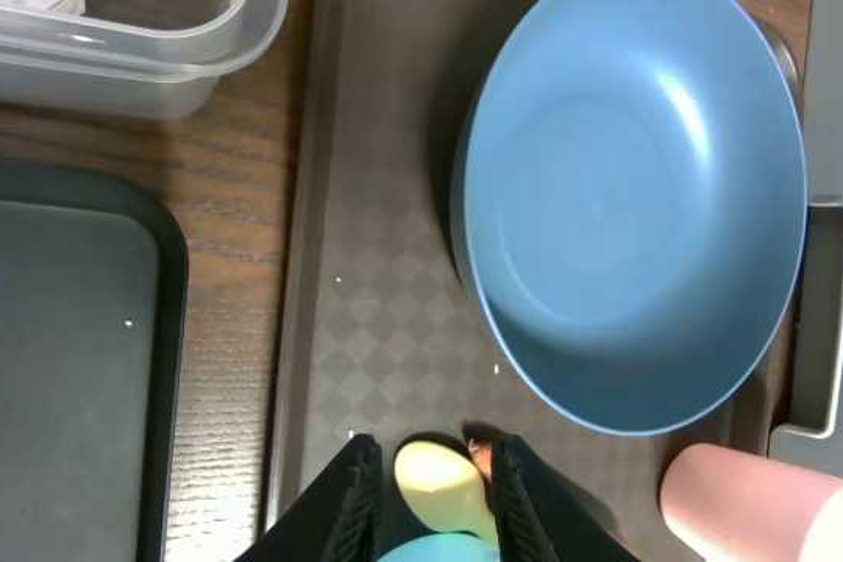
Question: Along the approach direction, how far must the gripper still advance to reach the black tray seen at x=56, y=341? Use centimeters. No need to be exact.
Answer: 7

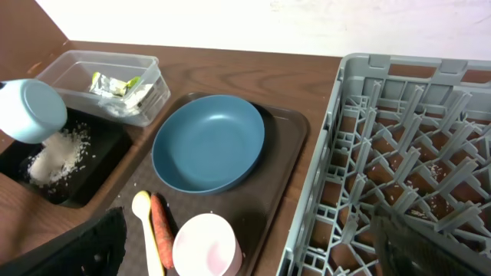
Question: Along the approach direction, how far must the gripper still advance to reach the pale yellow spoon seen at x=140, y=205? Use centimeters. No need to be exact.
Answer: 27

